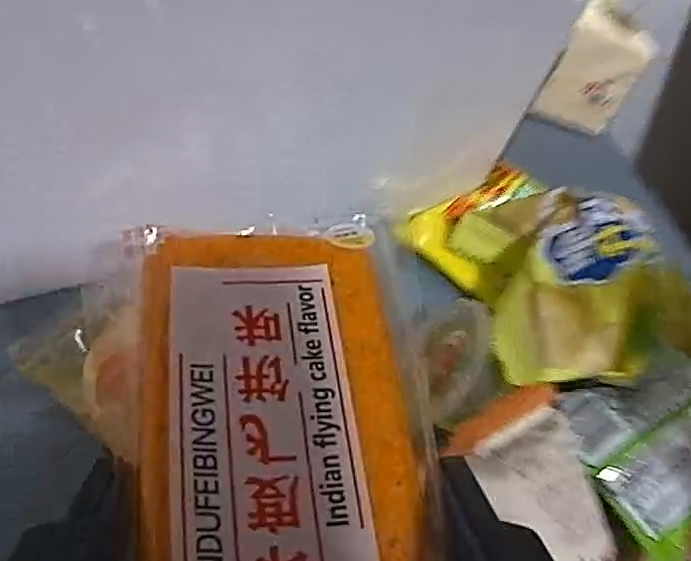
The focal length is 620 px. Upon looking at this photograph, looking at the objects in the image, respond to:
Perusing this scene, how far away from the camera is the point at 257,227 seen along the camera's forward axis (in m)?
0.230

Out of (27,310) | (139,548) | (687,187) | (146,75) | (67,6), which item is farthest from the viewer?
(687,187)

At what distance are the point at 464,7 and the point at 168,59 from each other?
0.095 m

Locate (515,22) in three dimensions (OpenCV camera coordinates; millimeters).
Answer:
(61, -90, 198)

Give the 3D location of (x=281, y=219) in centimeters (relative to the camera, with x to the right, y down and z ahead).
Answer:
(-2.4, -2.3, 23.3)

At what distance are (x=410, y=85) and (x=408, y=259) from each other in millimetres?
79

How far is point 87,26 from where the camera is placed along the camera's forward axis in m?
0.127

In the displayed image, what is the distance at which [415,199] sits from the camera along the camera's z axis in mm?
266

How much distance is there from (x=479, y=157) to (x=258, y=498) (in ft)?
0.644

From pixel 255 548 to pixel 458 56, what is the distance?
0.554 feet

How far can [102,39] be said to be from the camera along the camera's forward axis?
0.434ft

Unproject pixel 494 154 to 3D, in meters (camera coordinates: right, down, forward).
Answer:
(0.066, -0.056, 0.264)

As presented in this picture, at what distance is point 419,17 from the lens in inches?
7.01

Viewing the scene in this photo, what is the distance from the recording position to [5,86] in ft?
0.417

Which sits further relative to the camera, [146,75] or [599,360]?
[599,360]

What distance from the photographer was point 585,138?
0.375 m

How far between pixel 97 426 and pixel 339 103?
0.414ft

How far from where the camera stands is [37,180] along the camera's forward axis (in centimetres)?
15.6

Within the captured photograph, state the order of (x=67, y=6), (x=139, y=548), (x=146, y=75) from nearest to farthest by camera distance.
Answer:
1. (x=139, y=548)
2. (x=67, y=6)
3. (x=146, y=75)

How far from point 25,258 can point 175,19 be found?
9.3cm

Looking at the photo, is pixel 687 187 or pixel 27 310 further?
pixel 687 187

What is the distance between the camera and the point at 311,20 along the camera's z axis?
0.525 ft

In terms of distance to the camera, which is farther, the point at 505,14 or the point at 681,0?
the point at 681,0
